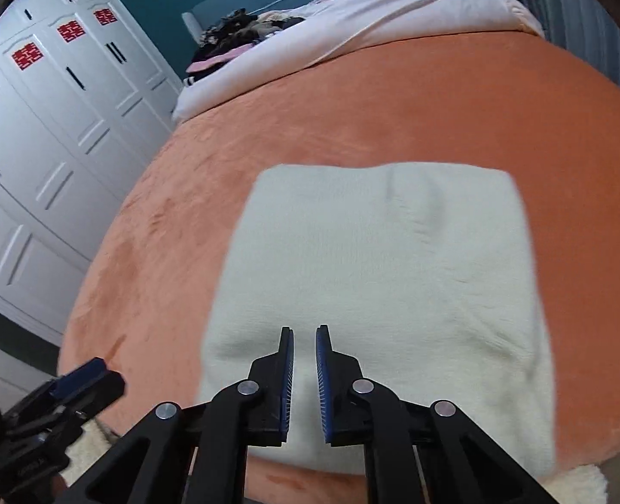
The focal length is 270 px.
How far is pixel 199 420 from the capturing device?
0.065 m

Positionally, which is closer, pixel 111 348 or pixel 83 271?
pixel 111 348

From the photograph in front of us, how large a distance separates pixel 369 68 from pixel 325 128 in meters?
0.326

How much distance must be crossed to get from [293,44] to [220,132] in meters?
0.442

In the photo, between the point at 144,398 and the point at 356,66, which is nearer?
the point at 144,398

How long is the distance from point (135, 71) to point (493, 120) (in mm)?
2026

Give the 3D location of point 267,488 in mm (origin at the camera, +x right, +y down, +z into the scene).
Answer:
(-36, 200, 157)

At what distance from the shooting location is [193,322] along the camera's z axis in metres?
0.291

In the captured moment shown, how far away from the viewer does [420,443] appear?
6.0 centimetres

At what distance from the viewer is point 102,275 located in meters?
0.483

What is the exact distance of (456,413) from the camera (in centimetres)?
6.1

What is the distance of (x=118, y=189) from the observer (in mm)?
1182

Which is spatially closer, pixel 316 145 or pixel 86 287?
pixel 316 145

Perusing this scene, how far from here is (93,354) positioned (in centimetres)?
33.9

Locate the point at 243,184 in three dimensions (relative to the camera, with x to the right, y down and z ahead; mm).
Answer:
(-109, -113, 424)

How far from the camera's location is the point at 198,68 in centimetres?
83.4

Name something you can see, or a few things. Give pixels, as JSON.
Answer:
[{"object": "garment", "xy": [381, 256]}]

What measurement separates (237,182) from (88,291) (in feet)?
1.554
